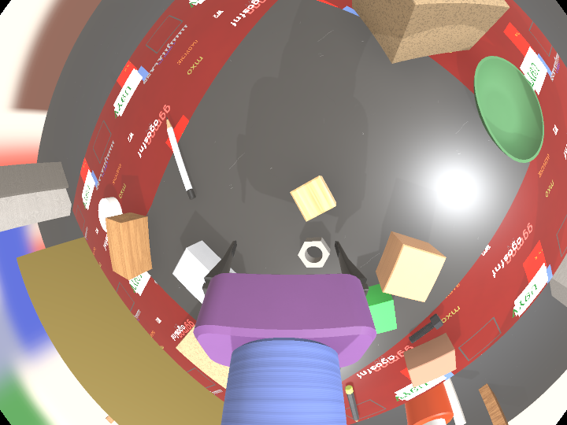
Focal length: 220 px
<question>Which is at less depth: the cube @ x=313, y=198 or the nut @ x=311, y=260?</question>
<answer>The nearer one is the cube.</answer>
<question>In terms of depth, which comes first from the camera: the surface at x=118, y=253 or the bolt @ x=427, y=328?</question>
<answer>Should be the bolt @ x=427, y=328.</answer>
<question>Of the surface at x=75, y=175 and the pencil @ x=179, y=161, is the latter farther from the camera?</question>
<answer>no</answer>
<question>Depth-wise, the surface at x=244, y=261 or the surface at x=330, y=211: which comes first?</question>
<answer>Closer: the surface at x=330, y=211</answer>
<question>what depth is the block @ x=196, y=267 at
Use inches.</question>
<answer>8.2 inches from the camera.</answer>
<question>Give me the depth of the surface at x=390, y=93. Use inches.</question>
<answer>Somewhere near 6.4 inches.</answer>
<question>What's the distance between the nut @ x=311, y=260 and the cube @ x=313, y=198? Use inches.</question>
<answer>Straight line: 2.5 inches.</answer>
